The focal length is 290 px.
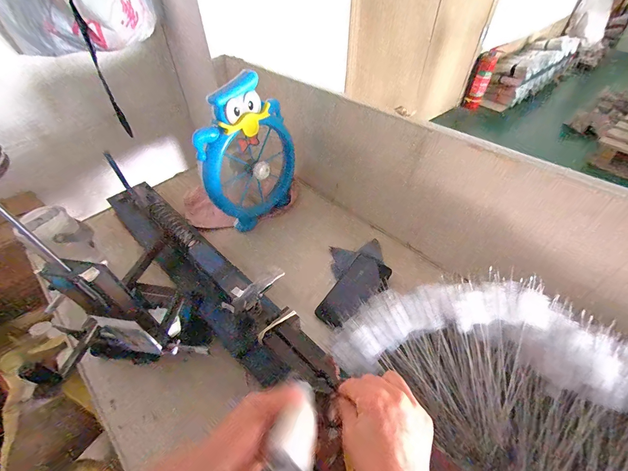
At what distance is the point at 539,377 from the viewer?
14.93 inches

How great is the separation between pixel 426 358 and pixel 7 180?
4.379ft

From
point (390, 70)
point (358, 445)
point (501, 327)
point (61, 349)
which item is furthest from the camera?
point (390, 70)

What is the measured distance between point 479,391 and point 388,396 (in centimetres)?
21.6

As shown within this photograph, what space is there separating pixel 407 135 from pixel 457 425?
1.484 ft

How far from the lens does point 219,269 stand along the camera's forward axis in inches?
22.69

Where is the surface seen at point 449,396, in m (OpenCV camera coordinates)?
(0.185, 0.219, 0.402)

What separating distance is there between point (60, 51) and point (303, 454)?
1012 mm

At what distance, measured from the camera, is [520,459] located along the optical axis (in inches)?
14.81

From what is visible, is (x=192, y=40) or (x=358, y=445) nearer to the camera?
(x=358, y=445)

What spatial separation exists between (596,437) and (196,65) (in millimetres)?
1302

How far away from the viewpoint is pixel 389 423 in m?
0.250

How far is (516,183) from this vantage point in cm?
44.8

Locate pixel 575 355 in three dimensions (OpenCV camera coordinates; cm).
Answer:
(32.2, 14.8, 36.3)

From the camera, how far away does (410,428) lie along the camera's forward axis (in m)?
0.258

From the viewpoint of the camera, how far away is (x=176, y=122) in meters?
1.180

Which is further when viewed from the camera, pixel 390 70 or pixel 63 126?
pixel 390 70

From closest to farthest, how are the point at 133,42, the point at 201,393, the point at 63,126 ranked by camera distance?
the point at 201,393 → the point at 133,42 → the point at 63,126

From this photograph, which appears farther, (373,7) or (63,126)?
(373,7)

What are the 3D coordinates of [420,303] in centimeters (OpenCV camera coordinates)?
(14.7, 9.3, 40.5)

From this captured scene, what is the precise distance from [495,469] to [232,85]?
70.8 cm

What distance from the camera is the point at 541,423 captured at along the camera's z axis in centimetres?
37.7

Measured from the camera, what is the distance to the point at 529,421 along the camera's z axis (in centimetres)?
38.1
